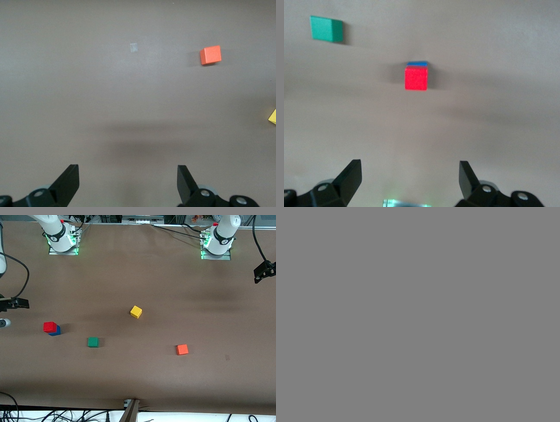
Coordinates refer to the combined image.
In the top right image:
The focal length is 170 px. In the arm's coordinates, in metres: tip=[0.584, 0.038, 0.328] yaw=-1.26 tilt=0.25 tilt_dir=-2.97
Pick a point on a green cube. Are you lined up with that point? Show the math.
Green cube: pixel (326, 29)
Going straight down, the gripper lands at: (422, 83)
Error right in the image ~ -0.215 m
Error up in the image ~ 0.141 m
Image right, in the arm's axes = (cos(yaw), sin(yaw)) = (cos(-1.26), sin(-1.26)) = (0.306, -0.952)
Image up, in the arm's axes = (-sin(yaw), cos(yaw)) = (0.952, 0.306)
Move = error right * image right + error up * image up = -0.215 * (0.306, -0.952) + 0.141 * (0.952, 0.306) = (0.068, 0.248) m
New position = tip + move = (0.584, 0.038) + (0.068, 0.248) = (0.652, 0.286) m
Length of the move = sqrt(0.068**2 + 0.248**2) = 0.257 m
Lined up (within 0.02 m)? 0.257 >= 0.02, so no
